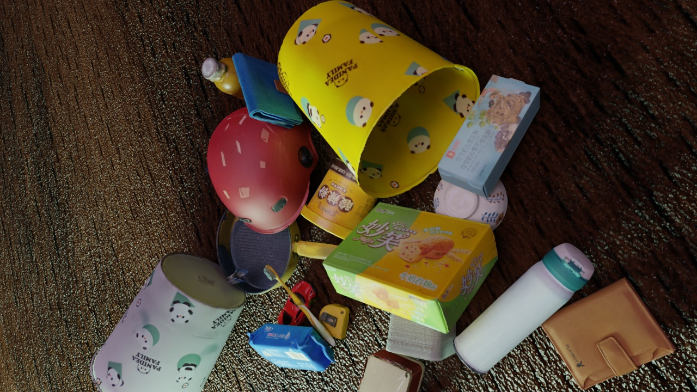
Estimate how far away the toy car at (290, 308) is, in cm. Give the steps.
Edges: (308, 282), (288, 324)
Actual size ≈ 8.9 cm
Size in pixels = √((308 − 288)² + (324 − 282)²) = 47 px
Focal length ≈ 500 px
Depth = focal length × actual size ÷ size in pixels = 500 × 8.9 ÷ 47 = 94.7 cm
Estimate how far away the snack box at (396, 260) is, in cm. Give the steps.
Edges: (348, 234), (482, 284)
Actual size ≈ 21.3 cm
Size in pixels = √((482 − 348)² + (284 − 234)²) = 143 px
Depth = focal length × actual size ÷ size in pixels = 500 × 21.3 ÷ 143 = 74.5 cm
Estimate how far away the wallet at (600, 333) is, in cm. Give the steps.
Edges: (560, 357), (650, 312)
Actual size ≈ 13.6 cm
Size in pixels = √((650 − 560)² + (357 − 312)²) = 101 px
Depth = focal length × actual size ÷ size in pixels = 500 × 13.6 ÷ 101 = 67.3 cm
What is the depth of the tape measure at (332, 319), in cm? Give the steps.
Edges: (336, 303), (336, 338)
Actual size ≈ 6.4 cm
Size in pixels = 338 − 303 = 35 px
Depth = focal length × actual size ÷ size in pixels = 500 × 6.4 ÷ 35 = 91.4 cm
